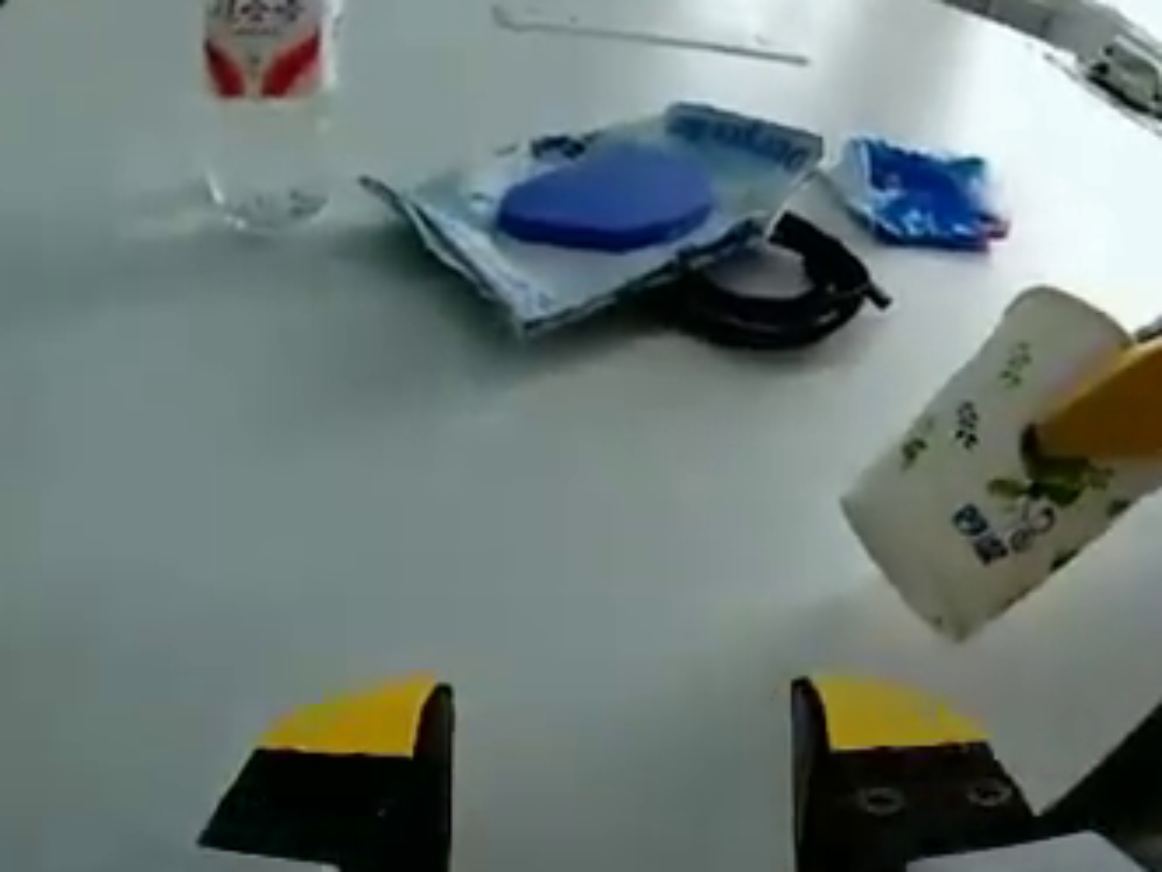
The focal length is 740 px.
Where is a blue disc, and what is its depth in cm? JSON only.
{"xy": [628, 194], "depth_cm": 32.5}
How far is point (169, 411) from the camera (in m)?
0.202
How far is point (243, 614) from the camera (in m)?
0.165
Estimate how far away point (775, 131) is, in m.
0.368
